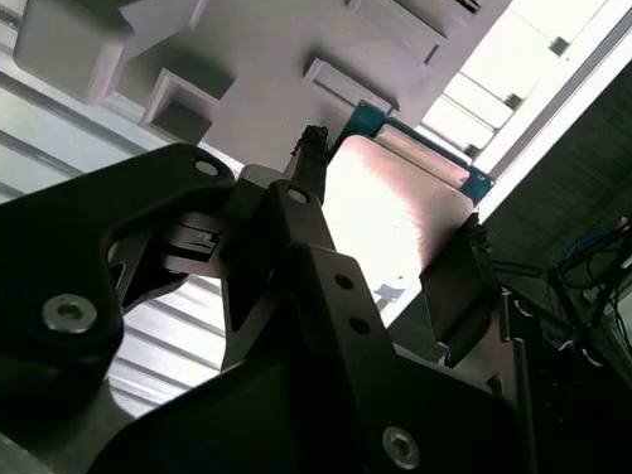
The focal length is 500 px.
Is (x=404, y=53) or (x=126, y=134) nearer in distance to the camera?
(x=404, y=53)

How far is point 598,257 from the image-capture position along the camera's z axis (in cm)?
123.4

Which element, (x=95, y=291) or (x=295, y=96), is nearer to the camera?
(x=95, y=291)

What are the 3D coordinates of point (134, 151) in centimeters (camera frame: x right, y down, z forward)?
(-12.2, -5.7, 34.4)

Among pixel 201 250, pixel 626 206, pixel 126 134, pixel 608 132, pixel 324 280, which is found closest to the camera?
pixel 324 280

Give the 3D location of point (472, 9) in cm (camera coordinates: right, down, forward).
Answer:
(8.0, -11.6, 24.8)

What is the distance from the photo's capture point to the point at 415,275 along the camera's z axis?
0.498ft

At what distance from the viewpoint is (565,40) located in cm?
28.0

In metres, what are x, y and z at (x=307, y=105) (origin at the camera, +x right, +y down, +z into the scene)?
(-0.005, -0.081, 0.307)

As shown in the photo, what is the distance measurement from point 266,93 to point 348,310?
0.248m

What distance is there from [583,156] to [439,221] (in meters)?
1.221

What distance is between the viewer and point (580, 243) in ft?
4.277

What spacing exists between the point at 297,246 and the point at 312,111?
23.2cm

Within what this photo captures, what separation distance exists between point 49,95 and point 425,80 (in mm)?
235

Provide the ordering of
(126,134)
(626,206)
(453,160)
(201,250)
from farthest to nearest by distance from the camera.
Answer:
(626,206)
(126,134)
(453,160)
(201,250)

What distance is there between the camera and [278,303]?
89mm

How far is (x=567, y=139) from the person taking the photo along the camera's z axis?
116.0 centimetres

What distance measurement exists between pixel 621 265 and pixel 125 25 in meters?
1.194

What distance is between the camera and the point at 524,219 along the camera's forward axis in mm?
1288

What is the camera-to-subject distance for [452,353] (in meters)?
0.124

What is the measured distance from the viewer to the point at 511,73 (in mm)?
293

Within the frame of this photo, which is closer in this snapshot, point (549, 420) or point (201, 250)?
point (549, 420)

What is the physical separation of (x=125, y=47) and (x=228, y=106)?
14.7 centimetres
